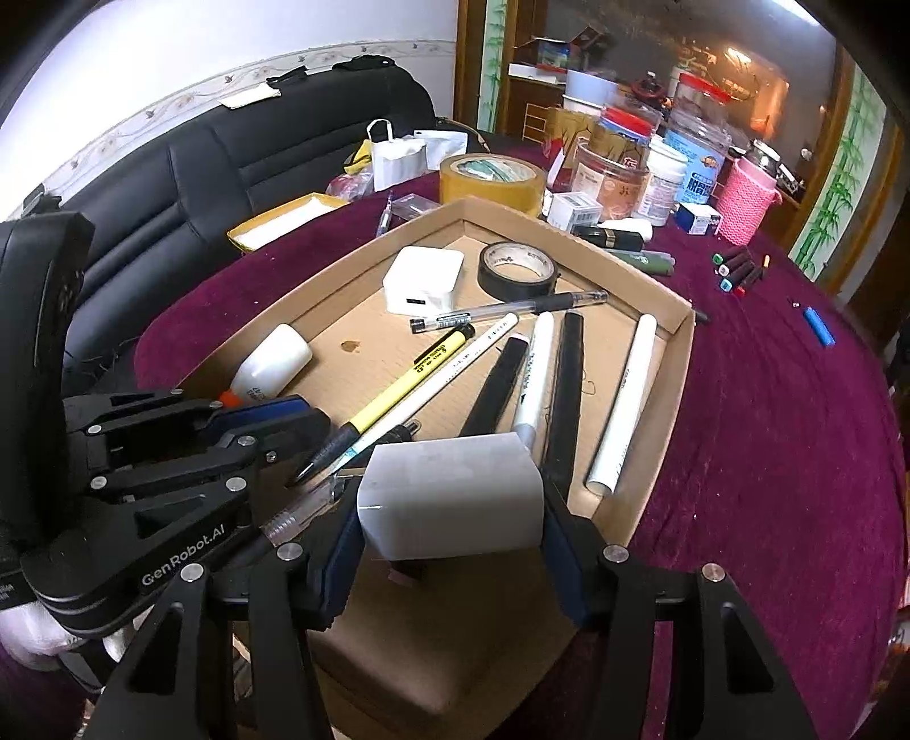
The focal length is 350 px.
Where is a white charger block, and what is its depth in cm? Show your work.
Location: (466, 494)
Endpoints: (357, 506), (543, 488)
Size in the image = sqrt((543 - 357)^2 + (506 - 488)^2) = 187 px
True size: about 5.5 cm
Distance from the camera = focal length * true size / size in the image = 350 * 5.5 / 187 = 10.3 cm
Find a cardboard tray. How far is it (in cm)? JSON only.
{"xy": [441, 656], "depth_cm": 12.1}
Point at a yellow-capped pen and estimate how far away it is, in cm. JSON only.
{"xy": [346, 435], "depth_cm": 16.7}
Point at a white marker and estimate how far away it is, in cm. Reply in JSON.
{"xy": [624, 417], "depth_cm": 17.5}
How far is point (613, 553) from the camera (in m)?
0.075
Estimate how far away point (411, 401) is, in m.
0.182
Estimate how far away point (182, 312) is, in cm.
23.9
